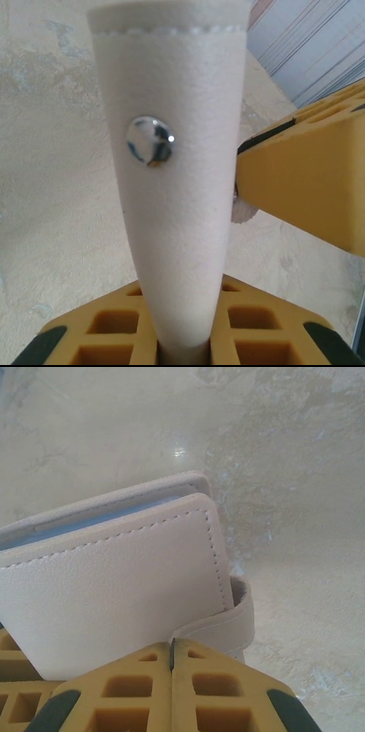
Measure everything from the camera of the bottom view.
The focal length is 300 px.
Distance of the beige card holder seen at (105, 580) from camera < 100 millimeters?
yes

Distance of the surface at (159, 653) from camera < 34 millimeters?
no

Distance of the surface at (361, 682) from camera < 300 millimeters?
yes

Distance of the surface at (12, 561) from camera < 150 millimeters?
yes

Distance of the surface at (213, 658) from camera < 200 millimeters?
yes

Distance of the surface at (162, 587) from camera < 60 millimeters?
no

